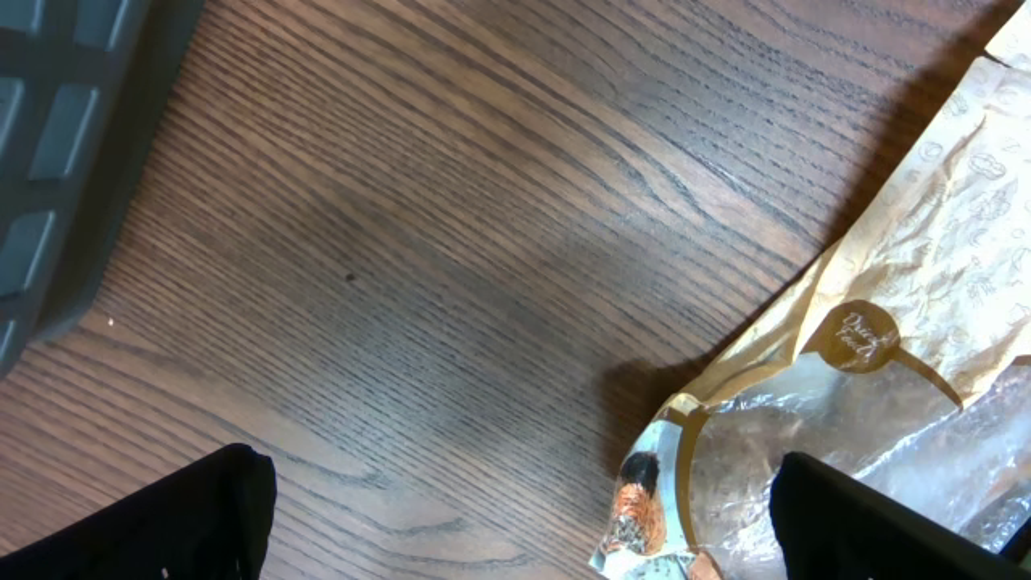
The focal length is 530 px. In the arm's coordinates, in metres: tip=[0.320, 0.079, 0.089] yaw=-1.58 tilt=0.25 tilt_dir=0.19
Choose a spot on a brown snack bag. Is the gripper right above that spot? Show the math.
Brown snack bag: pixel (864, 381)
Going straight down, the gripper lands at: (529, 327)
Offset right in the image: about 0.105 m
Offset up in the image: about -0.008 m
Image right, in the arm's axes = (cos(yaw), sin(yaw)) = (cos(-1.58), sin(-1.58)) = (-0.009, -1.000)
Image up, in the arm's axes = (-sin(yaw), cos(yaw)) = (1.000, -0.009)
Move = offset right * image right + offset up * image up = 0.105 * (-0.009, -1.000) + (-0.008) * (1.000, -0.009) = (-0.009, -0.105) m
Goal = tip + move = (0.320, 0.079) + (-0.009, -0.105) = (0.311, -0.026) m
Length of the move = sqrt((-0.009)^2 + (-0.105)^2) = 0.105 m
Lined up (within 0.02 m)? 0.105 >= 0.02, so no
